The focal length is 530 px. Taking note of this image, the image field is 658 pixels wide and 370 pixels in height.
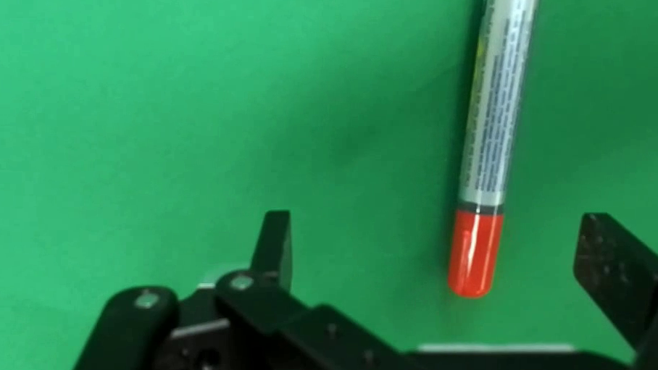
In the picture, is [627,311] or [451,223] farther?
[451,223]

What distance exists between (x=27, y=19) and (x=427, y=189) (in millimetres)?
161

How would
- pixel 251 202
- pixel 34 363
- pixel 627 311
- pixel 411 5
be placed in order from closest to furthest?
pixel 627 311, pixel 411 5, pixel 251 202, pixel 34 363

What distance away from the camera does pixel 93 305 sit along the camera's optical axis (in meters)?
0.225

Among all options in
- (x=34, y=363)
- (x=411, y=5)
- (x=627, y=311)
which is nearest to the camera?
(x=627, y=311)

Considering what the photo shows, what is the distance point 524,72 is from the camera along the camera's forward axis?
0.608 feet

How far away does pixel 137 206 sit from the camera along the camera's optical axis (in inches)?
8.37

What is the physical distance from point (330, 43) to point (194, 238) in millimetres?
95

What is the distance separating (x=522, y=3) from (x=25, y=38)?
0.176m

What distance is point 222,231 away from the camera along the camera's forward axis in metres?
0.216

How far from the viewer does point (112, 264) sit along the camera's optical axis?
0.721 feet

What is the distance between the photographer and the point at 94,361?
0.092m

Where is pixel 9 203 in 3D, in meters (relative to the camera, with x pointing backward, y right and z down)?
(-0.212, -0.126, 0.007)

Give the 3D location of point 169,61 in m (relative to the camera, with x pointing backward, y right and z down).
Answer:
(-0.196, -0.059, -0.046)

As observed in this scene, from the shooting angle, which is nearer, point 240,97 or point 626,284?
point 626,284

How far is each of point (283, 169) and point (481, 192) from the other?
7.6 cm

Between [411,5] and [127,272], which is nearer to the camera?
[411,5]

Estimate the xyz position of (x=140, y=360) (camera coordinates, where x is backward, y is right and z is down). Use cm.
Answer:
(-9.2, -3.2, 3.0)

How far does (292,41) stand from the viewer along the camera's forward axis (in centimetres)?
19.4

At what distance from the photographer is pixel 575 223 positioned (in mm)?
216

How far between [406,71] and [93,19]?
4.54 inches

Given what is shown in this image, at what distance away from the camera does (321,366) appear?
0.085m

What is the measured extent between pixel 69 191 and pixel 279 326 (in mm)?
149
